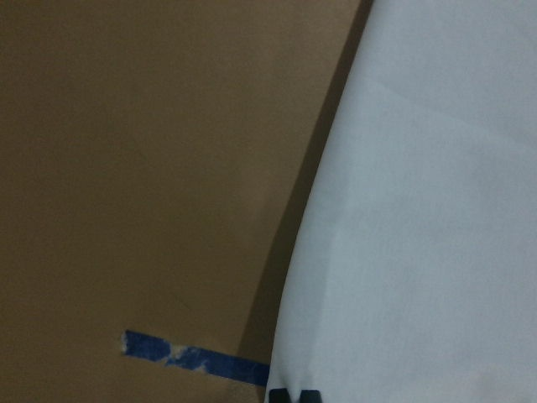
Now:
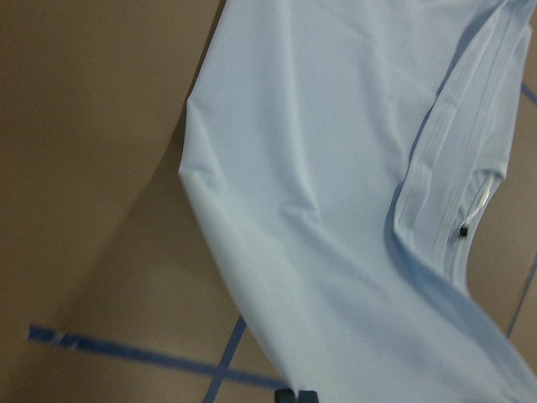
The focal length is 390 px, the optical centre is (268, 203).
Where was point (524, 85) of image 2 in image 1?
out of view
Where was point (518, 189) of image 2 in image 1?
out of view
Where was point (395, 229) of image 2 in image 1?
out of view
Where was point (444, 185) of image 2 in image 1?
out of view
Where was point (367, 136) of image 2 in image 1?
out of view
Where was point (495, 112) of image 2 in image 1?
out of view
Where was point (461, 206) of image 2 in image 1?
out of view
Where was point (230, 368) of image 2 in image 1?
out of view
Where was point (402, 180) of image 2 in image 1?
out of view
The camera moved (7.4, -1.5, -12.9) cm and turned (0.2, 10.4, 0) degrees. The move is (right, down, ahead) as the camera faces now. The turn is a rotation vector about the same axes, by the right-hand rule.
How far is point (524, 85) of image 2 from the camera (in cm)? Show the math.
In image 1: out of view, so can't triangulate
Depth by eye ~ 44.8 cm
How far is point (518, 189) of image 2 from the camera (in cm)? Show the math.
In image 1: out of view, so can't triangulate
Depth by eye ~ 47.6 cm
